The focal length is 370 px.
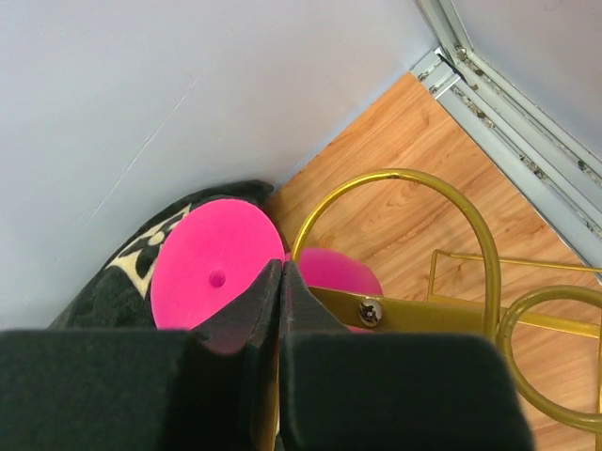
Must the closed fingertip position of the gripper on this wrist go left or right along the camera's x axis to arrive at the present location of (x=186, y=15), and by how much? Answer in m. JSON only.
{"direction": "left", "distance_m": 0.108}

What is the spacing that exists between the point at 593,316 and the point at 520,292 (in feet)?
0.203

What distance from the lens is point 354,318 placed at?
0.133 meters

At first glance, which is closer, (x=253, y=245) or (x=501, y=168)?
(x=253, y=245)

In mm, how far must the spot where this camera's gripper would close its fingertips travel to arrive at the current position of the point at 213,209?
52

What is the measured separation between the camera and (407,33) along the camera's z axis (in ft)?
1.614

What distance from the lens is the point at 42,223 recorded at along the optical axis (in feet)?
1.686

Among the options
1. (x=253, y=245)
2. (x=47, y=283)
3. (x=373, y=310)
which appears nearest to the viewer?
(x=373, y=310)

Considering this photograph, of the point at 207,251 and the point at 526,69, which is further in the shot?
the point at 526,69

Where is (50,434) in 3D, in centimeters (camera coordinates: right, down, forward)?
(-1.9, 1.6, 2.8)

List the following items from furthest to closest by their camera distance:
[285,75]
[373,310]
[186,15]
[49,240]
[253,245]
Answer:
[49,240]
[285,75]
[186,15]
[253,245]
[373,310]

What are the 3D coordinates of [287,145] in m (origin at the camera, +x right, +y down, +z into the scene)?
(-0.017, -0.122, 0.575)

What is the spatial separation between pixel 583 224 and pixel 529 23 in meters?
0.213

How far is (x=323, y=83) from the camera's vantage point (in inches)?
19.90

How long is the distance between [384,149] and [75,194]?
0.435m

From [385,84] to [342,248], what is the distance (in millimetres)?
254

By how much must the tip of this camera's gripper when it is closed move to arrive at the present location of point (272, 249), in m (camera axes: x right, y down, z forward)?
(-0.005, -0.008, 0.014)

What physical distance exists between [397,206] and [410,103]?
0.150m

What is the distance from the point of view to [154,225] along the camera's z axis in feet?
1.687

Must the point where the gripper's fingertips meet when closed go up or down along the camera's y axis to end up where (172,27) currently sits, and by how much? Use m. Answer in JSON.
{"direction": "up", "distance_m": 0.223}

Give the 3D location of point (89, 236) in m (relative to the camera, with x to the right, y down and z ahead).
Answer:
(-0.327, 0.021, 0.570)

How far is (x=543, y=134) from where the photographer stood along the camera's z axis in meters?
0.436

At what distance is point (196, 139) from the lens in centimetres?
50.1

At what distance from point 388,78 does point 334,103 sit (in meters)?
0.088

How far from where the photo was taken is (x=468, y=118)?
1.555ft

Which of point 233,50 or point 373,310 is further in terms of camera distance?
point 233,50

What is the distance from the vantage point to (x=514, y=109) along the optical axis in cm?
46.1
